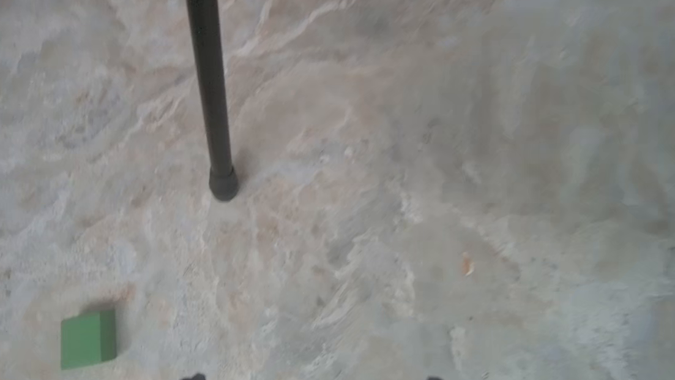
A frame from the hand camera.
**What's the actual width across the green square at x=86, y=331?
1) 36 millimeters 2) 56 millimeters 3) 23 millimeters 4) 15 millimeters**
1) 36 millimeters

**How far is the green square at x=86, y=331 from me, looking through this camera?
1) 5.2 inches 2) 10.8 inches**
2) 10.8 inches

